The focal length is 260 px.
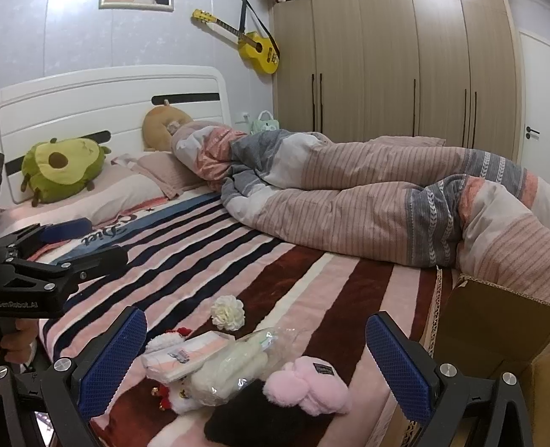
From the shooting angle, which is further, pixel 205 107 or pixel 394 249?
pixel 205 107

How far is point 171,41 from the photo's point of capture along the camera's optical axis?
1.246 metres

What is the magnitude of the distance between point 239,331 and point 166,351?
0.115 metres

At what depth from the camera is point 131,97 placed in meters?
1.060

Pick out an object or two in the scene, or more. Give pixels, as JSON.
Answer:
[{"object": "open cardboard box", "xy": [509, 342]}]

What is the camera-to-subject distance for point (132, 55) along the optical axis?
1.071m

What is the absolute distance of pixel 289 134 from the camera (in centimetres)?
77.3

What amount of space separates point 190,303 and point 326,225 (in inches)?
12.80

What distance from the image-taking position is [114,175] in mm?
883

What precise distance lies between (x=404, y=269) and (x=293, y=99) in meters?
2.069

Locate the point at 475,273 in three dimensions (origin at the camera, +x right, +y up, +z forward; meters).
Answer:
(0.337, -0.077, 0.335)

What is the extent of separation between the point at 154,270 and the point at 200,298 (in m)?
0.153

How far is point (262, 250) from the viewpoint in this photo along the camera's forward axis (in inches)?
22.81

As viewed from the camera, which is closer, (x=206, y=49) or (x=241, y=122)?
(x=206, y=49)

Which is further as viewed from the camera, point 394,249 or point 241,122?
point 241,122

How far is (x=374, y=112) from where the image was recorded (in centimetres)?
183.6

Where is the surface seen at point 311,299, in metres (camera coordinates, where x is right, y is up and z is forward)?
(0.062, -0.123, 0.413)

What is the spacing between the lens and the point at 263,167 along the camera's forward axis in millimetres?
805
